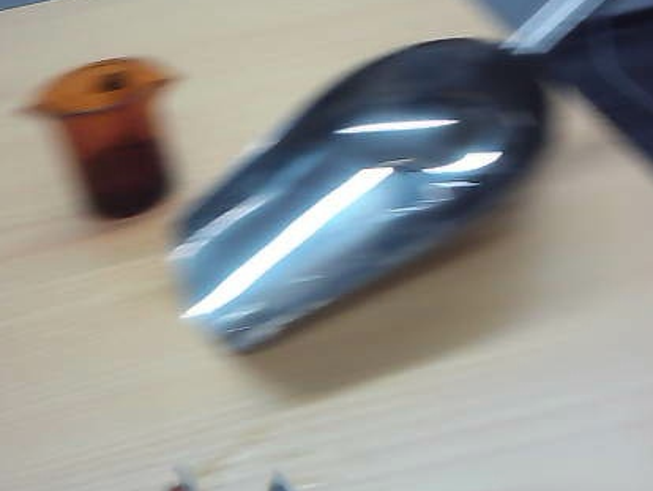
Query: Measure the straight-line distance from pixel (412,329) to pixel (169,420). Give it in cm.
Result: Around 9.6cm, point to point.
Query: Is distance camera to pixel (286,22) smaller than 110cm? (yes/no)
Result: Yes
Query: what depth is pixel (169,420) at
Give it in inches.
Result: Looks like 10.1in.
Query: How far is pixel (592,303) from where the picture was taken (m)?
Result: Looks like 0.275m.
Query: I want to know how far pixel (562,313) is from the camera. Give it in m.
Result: Approximately 0.274m.
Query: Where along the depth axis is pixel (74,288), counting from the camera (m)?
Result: I'd estimate 0.321m.
